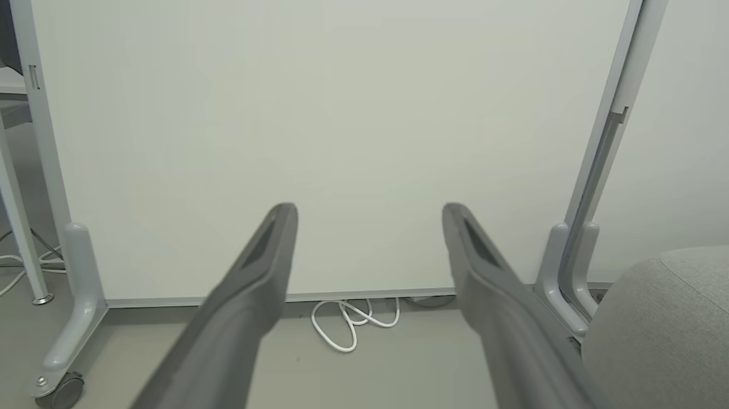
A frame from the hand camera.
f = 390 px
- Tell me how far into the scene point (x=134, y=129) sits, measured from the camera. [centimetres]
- 64.5 centimetres
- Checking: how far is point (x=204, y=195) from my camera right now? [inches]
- 27.9 inches
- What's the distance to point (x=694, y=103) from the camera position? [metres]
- 0.743 metres
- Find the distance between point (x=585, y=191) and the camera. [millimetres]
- 809 millimetres
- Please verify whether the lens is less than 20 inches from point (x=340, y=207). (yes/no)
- no
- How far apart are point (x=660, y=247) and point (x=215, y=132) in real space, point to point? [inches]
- 40.7 inches
